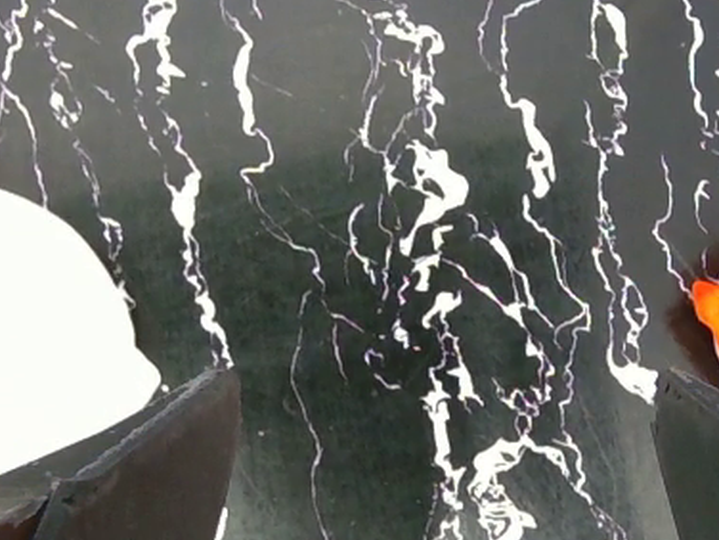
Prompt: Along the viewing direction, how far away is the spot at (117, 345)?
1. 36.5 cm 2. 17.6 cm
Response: 1. 36.5 cm

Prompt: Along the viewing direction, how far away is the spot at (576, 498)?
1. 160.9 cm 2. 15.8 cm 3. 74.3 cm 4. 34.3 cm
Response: 4. 34.3 cm

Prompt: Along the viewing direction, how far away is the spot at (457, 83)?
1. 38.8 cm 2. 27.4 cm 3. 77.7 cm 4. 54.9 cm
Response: 1. 38.8 cm

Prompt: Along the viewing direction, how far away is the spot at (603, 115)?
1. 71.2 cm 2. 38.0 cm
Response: 2. 38.0 cm

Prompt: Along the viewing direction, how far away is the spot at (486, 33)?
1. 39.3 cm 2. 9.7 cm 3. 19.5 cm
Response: 1. 39.3 cm

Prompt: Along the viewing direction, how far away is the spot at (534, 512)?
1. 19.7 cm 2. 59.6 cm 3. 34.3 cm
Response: 3. 34.3 cm

